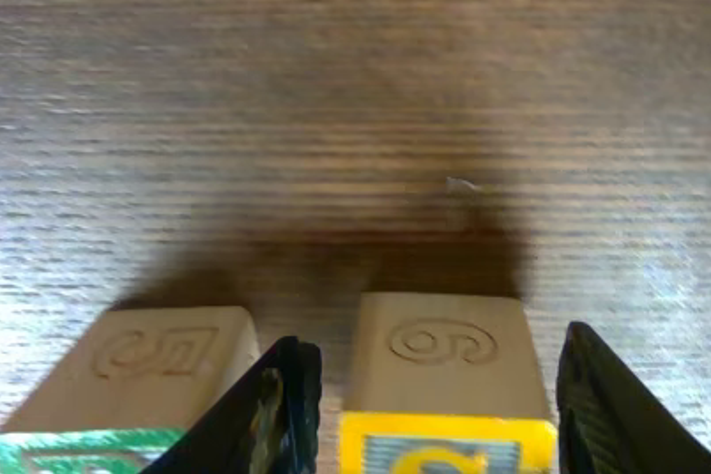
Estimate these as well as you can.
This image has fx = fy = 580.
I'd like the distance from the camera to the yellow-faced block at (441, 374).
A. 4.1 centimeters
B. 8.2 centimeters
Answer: B. 8.2 centimeters
